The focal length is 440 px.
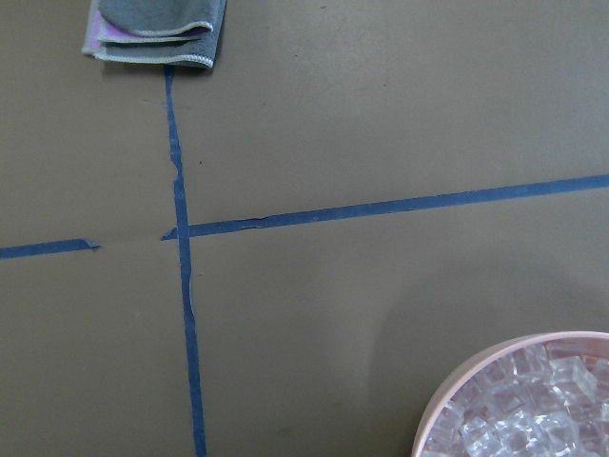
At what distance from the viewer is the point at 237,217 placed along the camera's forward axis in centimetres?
37.4

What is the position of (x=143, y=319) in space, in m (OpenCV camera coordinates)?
(-0.138, 0.078, 0.374)

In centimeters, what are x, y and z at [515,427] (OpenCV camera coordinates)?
(13.9, 13.3, 29.1)

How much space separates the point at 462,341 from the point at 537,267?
0.085 m

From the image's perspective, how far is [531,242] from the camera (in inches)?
14.03

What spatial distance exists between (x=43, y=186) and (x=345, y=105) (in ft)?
0.902

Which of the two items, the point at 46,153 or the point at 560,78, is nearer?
the point at 560,78

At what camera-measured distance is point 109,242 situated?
380mm

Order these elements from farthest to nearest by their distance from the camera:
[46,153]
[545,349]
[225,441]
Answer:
[46,153] → [225,441] → [545,349]

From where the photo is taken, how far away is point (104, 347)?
374 mm

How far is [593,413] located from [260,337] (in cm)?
24.2

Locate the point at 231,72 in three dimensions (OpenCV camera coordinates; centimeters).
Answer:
(-6.5, -13.5, 38.4)

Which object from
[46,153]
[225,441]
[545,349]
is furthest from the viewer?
[46,153]

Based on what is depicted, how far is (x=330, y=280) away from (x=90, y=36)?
0.989 ft

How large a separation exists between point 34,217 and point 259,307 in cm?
21.5

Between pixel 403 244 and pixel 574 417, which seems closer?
pixel 574 417

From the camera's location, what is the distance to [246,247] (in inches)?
14.64

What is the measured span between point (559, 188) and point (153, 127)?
345 millimetres

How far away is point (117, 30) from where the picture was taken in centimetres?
38.0

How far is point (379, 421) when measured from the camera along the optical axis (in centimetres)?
35.4

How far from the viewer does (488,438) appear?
293 mm

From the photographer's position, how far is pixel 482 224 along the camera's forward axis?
14.17 inches

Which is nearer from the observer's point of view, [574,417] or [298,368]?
[574,417]
